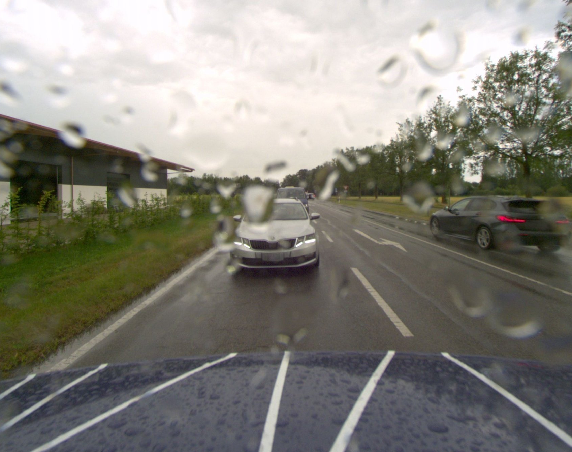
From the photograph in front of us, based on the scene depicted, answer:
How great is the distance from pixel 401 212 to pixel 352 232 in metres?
15.3

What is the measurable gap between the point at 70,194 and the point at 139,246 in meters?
27.8

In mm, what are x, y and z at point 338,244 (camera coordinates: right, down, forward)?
(1680, 557, 9815)

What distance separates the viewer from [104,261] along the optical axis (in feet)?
32.1

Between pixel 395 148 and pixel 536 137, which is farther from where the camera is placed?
pixel 395 148

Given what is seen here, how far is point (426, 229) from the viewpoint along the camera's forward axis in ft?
44.9

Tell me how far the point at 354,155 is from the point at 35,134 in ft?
207

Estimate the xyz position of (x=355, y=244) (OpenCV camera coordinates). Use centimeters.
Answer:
(218, 56, 968)

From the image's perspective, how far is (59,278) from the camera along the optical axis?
7790mm

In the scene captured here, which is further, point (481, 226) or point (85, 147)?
point (85, 147)

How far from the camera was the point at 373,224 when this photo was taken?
51.0 feet

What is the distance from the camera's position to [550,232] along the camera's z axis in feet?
19.7

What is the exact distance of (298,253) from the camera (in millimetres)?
5603

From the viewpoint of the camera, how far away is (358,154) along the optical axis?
249 feet

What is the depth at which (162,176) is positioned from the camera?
57.0m

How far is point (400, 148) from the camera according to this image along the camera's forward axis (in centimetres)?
4979

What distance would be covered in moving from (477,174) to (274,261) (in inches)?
1106

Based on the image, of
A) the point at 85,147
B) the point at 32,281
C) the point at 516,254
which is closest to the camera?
the point at 516,254

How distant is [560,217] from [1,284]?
12.0 metres

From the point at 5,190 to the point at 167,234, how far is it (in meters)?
20.6

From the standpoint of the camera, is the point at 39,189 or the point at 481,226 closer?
the point at 481,226

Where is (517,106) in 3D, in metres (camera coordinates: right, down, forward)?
(16.61, -8.54, 21.07)

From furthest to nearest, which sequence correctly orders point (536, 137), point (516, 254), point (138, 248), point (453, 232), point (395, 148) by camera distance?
1. point (395, 148)
2. point (536, 137)
3. point (138, 248)
4. point (453, 232)
5. point (516, 254)
